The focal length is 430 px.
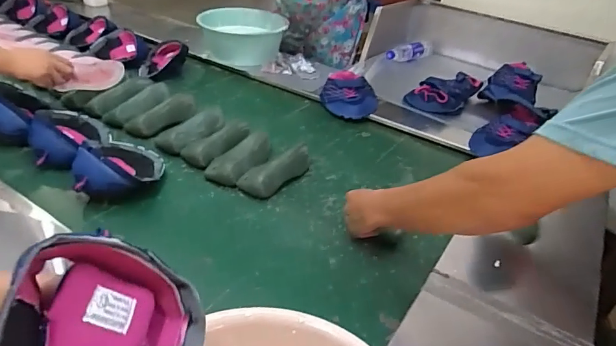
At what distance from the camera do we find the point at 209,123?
1.072 m

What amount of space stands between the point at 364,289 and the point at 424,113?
2.405 ft

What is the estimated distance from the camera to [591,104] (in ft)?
1.376

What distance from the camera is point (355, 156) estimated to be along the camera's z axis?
3.511 feet

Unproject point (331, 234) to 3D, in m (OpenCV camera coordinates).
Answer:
(0.044, 0.120, 0.826)

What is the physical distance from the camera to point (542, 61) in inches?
62.13

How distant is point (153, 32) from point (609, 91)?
1.832 m

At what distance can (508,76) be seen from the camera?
131.1 cm

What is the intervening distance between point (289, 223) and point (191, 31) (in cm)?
128.7

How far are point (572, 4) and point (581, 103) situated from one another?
1.333 metres

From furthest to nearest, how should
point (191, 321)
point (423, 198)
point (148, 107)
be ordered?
point (148, 107), point (423, 198), point (191, 321)

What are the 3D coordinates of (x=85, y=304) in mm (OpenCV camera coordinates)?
(-150, 89, 289)

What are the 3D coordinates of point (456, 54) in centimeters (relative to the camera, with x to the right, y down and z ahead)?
(60.4, -48.0, 173.4)

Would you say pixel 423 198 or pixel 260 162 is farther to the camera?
pixel 260 162

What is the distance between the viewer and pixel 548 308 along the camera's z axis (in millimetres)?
800

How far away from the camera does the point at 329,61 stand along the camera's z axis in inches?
66.12

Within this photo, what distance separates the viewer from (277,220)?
85.0 cm

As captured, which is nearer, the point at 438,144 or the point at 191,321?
the point at 191,321

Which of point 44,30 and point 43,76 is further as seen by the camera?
point 44,30

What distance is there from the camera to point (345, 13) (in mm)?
1605

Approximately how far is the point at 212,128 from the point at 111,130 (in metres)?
0.244

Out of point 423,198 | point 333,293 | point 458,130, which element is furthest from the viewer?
point 458,130

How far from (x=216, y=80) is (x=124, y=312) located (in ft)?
3.961
